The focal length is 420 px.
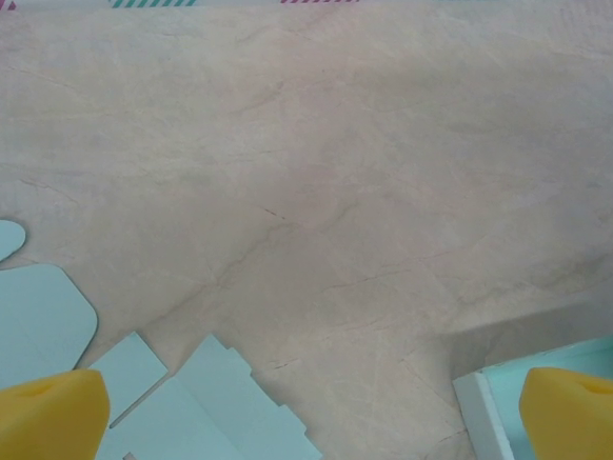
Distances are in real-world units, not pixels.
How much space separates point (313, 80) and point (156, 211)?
19.0 cm

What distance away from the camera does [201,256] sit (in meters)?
0.300

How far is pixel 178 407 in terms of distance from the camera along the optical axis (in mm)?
251

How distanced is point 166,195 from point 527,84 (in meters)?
0.356

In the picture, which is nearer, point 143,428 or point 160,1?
point 143,428

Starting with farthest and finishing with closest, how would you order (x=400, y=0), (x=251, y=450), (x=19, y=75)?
(x=400, y=0) > (x=19, y=75) > (x=251, y=450)

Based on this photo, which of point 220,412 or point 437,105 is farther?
point 437,105

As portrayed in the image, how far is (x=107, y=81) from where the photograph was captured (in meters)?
0.375

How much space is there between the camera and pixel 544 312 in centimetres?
29.4

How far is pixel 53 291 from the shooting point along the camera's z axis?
0.281 meters

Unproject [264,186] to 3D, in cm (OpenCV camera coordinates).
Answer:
(-3.3, -3.4, 33.1)

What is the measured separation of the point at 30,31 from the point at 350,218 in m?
0.360

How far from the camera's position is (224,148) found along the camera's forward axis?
34.6cm

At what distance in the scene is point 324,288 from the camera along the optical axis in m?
0.293

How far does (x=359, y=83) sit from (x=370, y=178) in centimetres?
10.8

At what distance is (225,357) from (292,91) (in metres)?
0.245

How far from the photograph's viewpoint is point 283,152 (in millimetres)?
348

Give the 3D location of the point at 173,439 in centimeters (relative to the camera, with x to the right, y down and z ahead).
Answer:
(-7.9, 12.5, 24.3)

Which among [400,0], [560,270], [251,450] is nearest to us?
[251,450]

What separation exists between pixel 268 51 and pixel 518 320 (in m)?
0.325

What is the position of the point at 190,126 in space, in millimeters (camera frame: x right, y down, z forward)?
(-100, -88, 355)

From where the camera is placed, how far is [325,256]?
12.01 inches

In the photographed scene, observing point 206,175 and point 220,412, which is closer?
point 220,412
